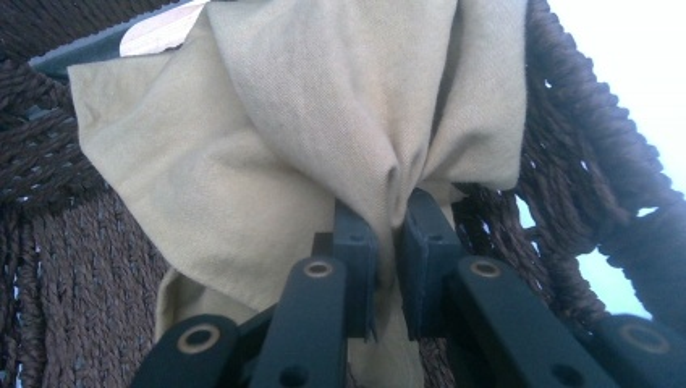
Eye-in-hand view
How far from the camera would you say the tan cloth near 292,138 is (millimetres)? 88
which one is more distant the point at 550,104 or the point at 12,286 point at 12,286
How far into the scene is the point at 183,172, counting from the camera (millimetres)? 112
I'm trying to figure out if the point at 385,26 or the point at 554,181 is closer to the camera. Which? point at 385,26
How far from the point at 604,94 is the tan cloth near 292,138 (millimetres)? 78
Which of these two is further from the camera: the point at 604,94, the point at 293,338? point at 604,94
